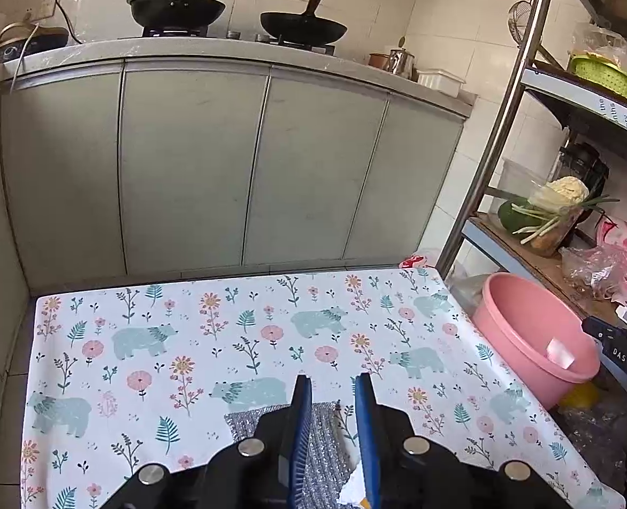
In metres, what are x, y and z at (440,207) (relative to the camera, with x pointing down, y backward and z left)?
(-0.207, -1.302, -0.522)

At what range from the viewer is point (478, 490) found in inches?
2.19

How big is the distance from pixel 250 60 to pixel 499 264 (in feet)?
2.615

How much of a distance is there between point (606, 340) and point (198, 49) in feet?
3.161

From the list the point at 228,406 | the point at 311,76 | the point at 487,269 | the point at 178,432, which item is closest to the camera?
the point at 178,432

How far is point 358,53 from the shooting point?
1379 mm

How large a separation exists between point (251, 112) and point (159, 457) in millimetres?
864

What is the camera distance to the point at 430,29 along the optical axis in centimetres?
122.7

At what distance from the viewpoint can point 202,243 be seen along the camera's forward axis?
1017 millimetres

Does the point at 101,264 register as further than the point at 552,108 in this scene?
Yes

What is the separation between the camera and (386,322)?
0.371 metres

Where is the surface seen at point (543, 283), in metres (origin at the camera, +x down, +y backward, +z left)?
(0.040, -0.524, -0.443)

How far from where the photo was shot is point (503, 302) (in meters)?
0.487

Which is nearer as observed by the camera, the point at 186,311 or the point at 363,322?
the point at 186,311

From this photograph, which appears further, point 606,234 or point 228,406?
point 606,234

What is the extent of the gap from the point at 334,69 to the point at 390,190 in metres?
0.507

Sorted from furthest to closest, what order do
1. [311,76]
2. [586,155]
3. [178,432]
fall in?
[311,76]
[586,155]
[178,432]

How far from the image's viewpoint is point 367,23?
1298mm

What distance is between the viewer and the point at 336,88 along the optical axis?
903mm

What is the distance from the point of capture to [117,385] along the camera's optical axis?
22.8 cm

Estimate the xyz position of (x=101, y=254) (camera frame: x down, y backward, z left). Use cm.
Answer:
(-2.3, -87.5, 65.9)

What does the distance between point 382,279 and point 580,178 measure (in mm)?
653

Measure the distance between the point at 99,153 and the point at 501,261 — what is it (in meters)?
1.020
